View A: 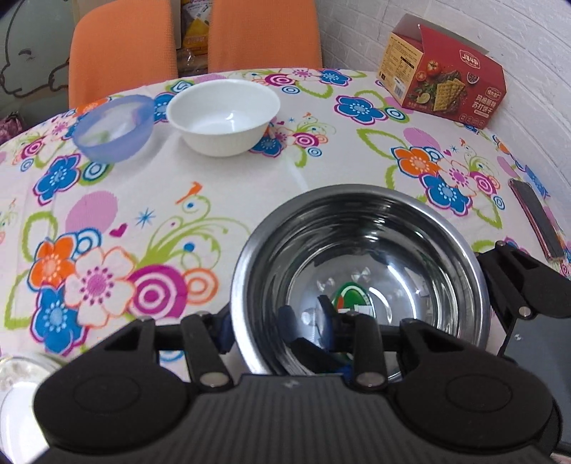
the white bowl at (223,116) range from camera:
28 centimeters.
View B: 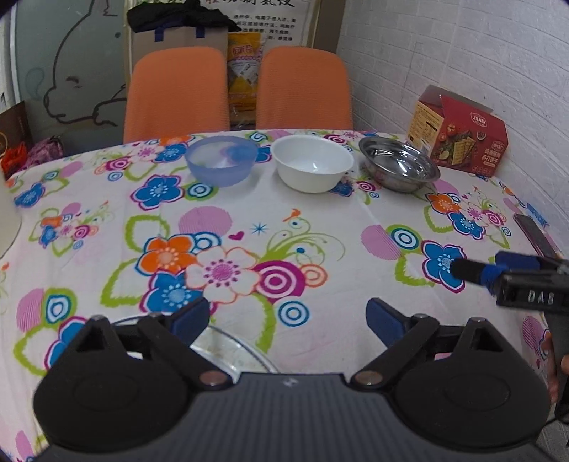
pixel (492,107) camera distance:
49 centimeters.
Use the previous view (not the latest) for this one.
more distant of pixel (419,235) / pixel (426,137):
Pixel (426,137).
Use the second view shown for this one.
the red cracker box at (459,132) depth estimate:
44 centimeters.
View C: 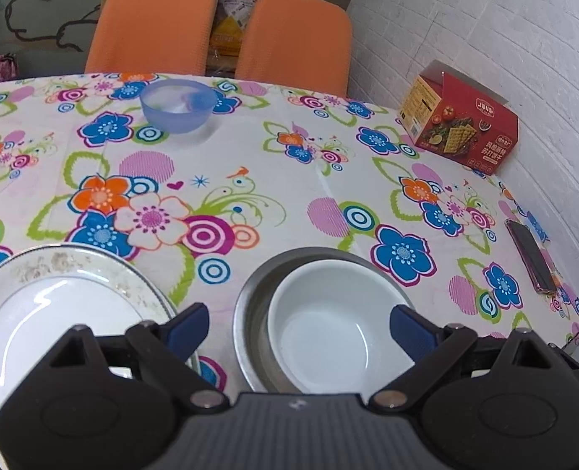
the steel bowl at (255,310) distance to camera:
20 centimeters.
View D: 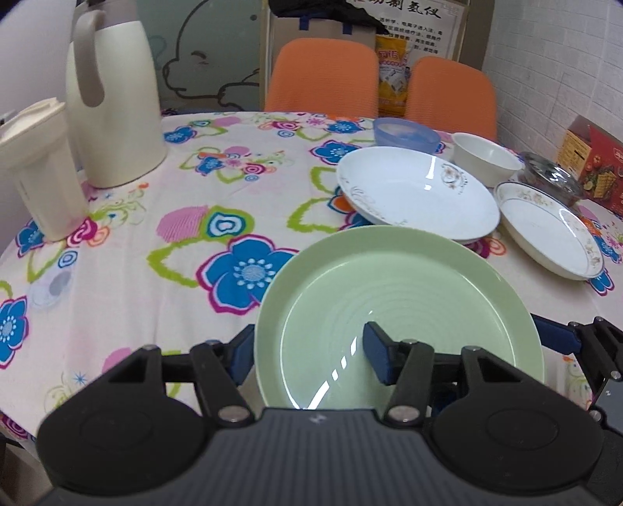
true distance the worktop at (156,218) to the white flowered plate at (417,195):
28 centimeters.
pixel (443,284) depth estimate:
18 centimeters.
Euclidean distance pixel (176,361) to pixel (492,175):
40 centimeters.
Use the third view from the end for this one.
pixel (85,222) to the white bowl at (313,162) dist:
34 centimeters.
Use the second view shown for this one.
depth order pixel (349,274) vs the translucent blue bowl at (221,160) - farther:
The translucent blue bowl at (221,160).
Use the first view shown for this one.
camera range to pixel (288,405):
5 centimeters.
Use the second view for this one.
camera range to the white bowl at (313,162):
39 centimeters.
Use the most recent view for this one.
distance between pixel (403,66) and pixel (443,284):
130 centimeters.
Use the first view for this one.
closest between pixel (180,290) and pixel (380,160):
Pixel (180,290).
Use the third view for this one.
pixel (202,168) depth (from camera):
33 centimeters.
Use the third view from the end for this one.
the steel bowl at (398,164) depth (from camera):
43 centimeters.
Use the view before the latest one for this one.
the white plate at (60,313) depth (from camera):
18 centimeters.
